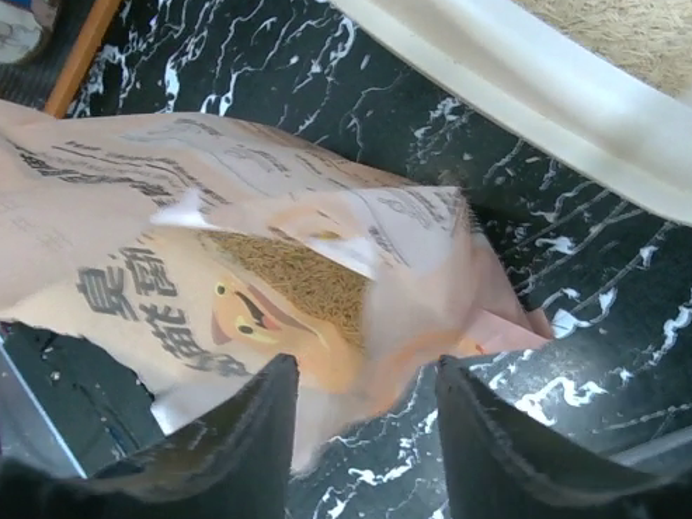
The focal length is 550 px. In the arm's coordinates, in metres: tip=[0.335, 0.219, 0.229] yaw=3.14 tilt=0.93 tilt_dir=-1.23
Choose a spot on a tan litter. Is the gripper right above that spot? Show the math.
Tan litter: at (659, 16)
Where the gripper would land: (504, 329)
Offset right in the picture ~ 0.081 m
Offset up in the picture ~ 0.168 m
Picture right, in the arm's axes = (cos(yaw), sin(yaw)) = (cos(3.14), sin(3.14)) = (-1.000, 0.002)
Picture up, in the arm's axes = (-sin(yaw), cos(yaw)) = (-0.002, -1.000)
Move = offset right * picture right + offset up * picture up = 0.081 * (-1.000, 0.002) + 0.168 * (-0.002, -1.000) = (-0.081, -0.168) m
New position = tip + move = (0.335, 0.219) + (-0.081, -0.168) = (0.254, 0.051) m
Distance to move = sqrt((-0.081)**2 + (-0.168)**2) = 0.187 m
Lined up (within 0.02 m)? 0.187 >= 0.02, so no
